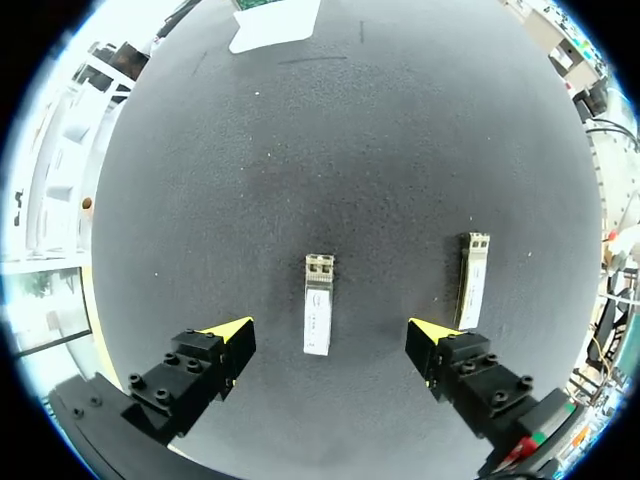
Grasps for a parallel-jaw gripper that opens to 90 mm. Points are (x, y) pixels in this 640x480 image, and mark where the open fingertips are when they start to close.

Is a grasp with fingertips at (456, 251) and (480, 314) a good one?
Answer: No

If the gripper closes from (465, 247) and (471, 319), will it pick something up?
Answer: No

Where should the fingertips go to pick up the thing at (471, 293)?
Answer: [[445, 284], [491, 281]]

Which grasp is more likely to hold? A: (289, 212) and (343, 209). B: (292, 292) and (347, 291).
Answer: B

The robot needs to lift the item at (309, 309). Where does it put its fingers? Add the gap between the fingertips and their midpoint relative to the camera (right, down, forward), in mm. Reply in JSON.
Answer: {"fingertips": [[288, 304], [351, 309]], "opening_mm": 35, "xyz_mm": [-6, 35, 113]}

